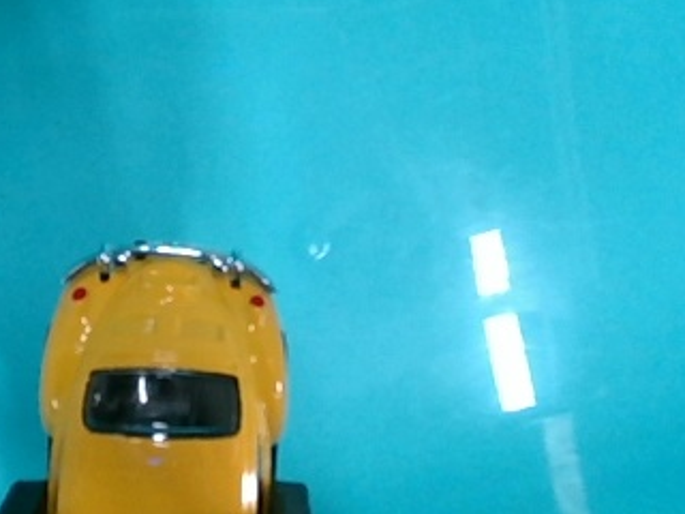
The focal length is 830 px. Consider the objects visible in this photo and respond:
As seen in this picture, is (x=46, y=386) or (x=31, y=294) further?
(x=31, y=294)

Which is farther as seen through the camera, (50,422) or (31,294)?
(31,294)

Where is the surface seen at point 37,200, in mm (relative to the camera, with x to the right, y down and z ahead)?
(-77, -14, 202)

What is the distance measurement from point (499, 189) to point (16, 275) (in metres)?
0.126

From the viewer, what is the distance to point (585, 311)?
0.229m

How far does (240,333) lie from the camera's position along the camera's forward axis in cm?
14.7

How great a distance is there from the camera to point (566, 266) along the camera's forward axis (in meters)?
0.225

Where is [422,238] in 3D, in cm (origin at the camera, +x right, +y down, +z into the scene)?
(2.0, -0.5, 21.8)

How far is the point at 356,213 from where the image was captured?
0.701 ft

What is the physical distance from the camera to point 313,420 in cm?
22.7

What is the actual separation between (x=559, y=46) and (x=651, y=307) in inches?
2.88

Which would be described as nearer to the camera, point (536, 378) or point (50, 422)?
point (50, 422)

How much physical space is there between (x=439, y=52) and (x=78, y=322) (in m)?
0.112

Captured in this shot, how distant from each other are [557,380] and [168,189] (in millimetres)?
115

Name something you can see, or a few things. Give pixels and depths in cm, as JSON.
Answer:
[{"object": "yellow beetle car", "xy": [159, 487], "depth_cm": 13.3}]

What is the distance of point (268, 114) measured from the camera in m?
0.204

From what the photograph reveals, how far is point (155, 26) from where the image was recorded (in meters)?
0.195

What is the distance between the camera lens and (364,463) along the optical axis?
0.762ft
